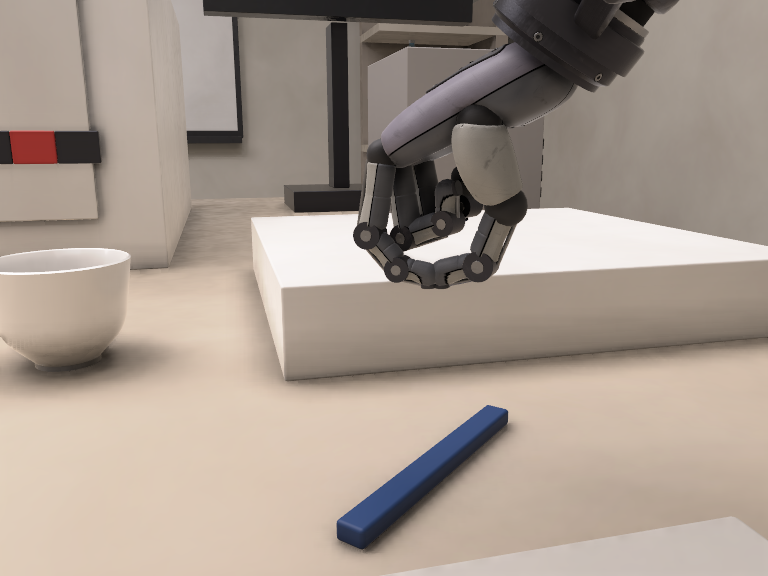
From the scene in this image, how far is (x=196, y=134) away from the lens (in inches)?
143.17

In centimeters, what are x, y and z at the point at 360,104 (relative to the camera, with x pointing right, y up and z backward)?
(-13.6, 106.4, -372.7)

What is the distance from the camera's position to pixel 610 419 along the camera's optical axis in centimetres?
39.6

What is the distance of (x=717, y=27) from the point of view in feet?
6.722

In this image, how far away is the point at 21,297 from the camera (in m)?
0.440

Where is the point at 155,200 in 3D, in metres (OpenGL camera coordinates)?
(-0.300, 0.115, -0.843)

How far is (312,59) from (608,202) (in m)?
1.990

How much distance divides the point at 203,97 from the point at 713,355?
3.524 meters

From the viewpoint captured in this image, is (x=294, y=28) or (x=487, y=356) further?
(x=294, y=28)

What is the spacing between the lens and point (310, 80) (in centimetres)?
378.2

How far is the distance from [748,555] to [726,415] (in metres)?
0.295

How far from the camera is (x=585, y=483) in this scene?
32.2cm

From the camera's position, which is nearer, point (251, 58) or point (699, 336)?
point (699, 336)

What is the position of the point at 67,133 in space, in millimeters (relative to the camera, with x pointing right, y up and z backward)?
(-390, 190, -791)

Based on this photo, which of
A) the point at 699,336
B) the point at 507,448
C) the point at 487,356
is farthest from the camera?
the point at 699,336

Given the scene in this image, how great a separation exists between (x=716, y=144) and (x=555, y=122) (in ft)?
3.492

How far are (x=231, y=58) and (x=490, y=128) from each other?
3.654 m

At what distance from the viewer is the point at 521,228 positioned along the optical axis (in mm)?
727

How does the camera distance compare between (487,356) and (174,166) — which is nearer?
(487,356)

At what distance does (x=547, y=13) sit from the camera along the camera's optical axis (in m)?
0.238

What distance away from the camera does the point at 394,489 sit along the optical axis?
0.978 ft

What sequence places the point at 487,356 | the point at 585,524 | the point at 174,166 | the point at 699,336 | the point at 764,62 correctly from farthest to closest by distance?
the point at 764,62
the point at 174,166
the point at 699,336
the point at 487,356
the point at 585,524

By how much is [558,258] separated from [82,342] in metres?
0.380
